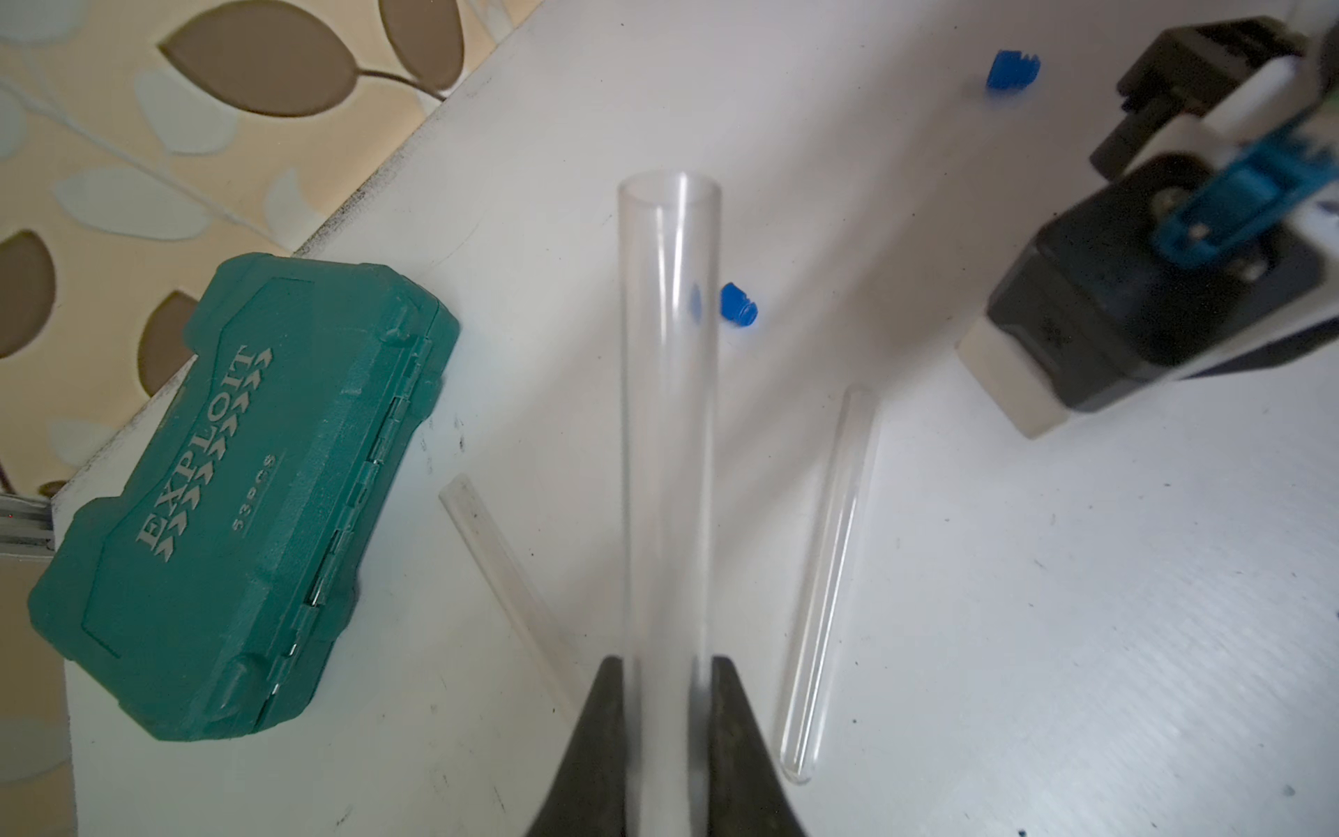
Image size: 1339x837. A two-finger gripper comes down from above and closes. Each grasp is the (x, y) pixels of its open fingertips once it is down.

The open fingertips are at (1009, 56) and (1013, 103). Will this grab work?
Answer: Yes

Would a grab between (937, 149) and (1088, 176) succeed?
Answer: No

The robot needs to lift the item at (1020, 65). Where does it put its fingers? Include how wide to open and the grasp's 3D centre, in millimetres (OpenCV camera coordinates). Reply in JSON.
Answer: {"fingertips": [[955, 87], [1071, 69]], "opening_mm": 51, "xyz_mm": [181, -168, 246]}

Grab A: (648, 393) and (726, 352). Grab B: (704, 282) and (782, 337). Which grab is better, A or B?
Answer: B

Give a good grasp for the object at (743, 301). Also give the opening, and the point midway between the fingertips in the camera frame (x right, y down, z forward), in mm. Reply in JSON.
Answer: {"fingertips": [[715, 339], [759, 287]], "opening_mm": 36, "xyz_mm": [37, -52, 250]}

